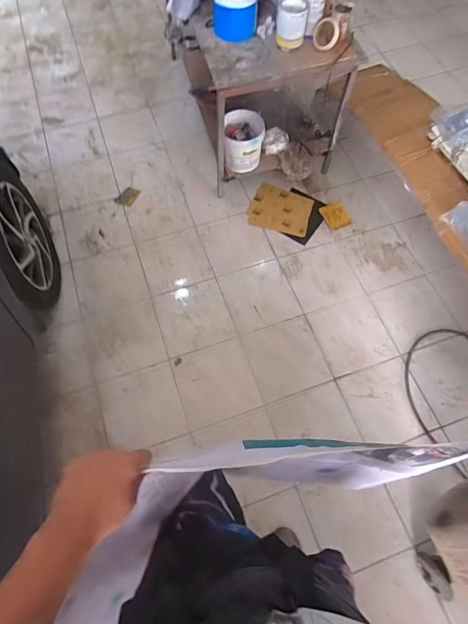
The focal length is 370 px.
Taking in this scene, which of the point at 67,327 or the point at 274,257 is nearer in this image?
the point at 67,327

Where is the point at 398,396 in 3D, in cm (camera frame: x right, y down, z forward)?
(63.7, 32.7, 142.9)

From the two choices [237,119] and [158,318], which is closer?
[158,318]

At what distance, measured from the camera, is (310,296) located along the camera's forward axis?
5.233 feet

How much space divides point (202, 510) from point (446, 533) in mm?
692

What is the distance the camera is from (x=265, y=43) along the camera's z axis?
55.50 inches

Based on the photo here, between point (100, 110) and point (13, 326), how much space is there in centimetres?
157.0

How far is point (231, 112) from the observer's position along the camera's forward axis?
1689 mm

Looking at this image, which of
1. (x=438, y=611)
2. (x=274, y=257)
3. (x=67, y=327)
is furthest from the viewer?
(x=274, y=257)

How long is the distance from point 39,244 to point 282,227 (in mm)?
1057

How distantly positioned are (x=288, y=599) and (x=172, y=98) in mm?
2351

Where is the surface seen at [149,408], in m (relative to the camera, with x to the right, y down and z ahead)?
(-0.319, 0.365, 1.393)

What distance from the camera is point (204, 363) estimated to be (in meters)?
1.473

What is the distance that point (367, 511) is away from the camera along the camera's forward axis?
4.170 feet

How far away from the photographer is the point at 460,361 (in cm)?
150.2

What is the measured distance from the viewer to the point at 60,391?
1426 mm

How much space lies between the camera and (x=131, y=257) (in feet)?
5.515

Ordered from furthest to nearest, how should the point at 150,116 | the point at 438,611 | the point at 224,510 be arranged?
the point at 150,116 → the point at 438,611 → the point at 224,510

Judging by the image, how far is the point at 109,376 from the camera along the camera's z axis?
1.451 metres

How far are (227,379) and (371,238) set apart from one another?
3.215 feet

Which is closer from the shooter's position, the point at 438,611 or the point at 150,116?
the point at 438,611

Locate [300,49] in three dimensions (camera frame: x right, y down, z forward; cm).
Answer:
(25.0, -98.2, 138.3)

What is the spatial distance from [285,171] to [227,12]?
65.5cm
